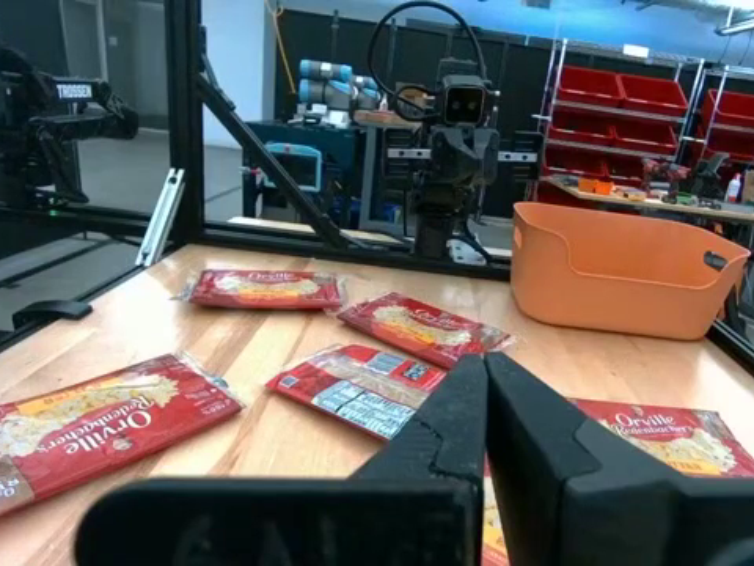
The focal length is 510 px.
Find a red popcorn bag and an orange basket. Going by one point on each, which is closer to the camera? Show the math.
Red popcorn bag: pixel (16, 450), depth: about 29.4 cm
Orange basket: pixel (589, 252), depth: about 72.7 cm
Comparison: 29.4 < 72.7
Answer: red popcorn bag
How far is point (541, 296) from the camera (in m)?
0.59
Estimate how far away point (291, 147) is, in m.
2.56
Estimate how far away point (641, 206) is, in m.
2.86
